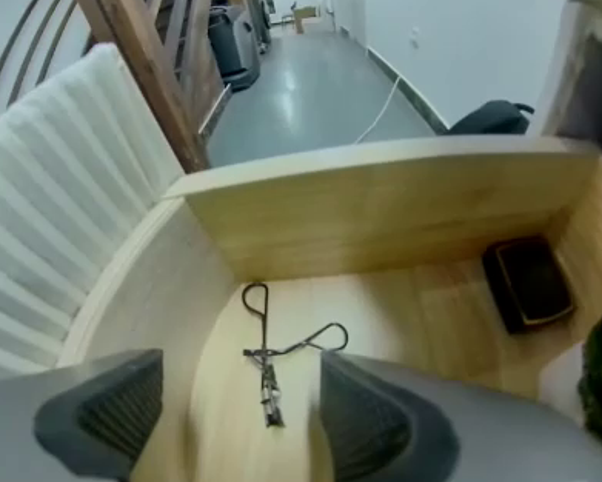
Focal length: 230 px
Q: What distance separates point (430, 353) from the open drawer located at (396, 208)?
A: 10.2 centimeters
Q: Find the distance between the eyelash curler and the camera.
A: 14.5 centimeters
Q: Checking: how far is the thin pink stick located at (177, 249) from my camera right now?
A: This photo doesn't show any thin pink stick.
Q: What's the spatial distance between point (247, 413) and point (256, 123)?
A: 159.4 centimeters
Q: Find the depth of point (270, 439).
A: 12.0 centimeters
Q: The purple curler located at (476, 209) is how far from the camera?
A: I don't see the purple curler anywhere in the frame.
